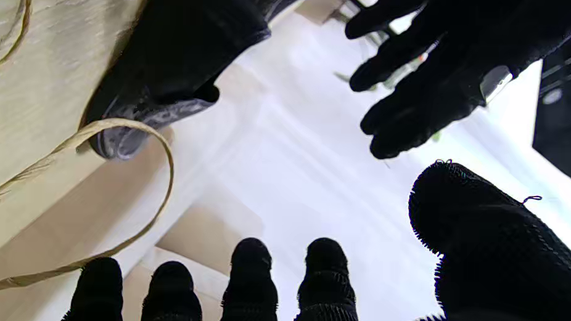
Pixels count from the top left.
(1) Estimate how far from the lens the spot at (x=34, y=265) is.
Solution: 41.5 cm
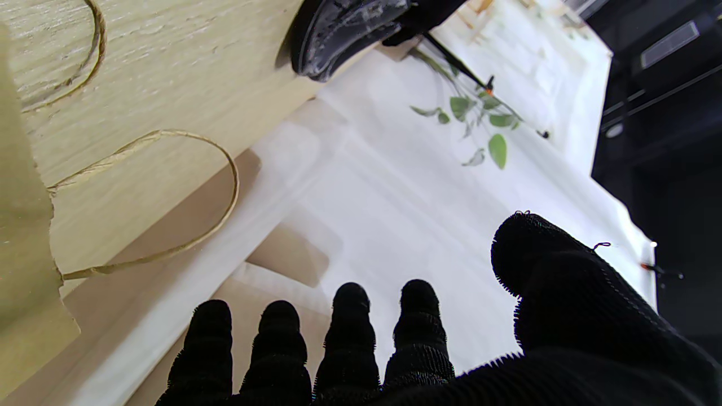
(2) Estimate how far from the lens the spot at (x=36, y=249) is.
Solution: 10.8 cm
